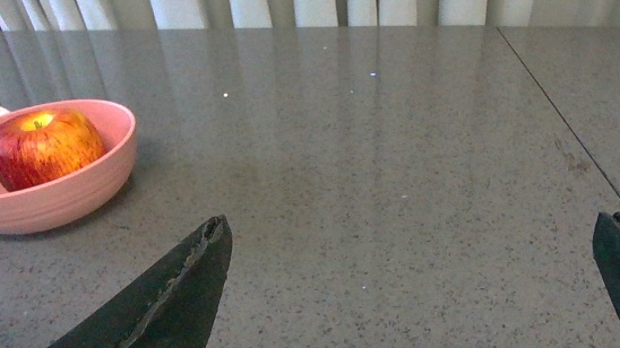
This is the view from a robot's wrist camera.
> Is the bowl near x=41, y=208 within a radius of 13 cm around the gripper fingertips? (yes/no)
No.
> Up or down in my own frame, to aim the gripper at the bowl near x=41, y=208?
down
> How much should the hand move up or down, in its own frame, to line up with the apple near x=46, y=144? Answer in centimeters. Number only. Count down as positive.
10
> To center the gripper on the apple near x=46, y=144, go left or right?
left
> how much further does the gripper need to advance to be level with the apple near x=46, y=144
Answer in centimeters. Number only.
20
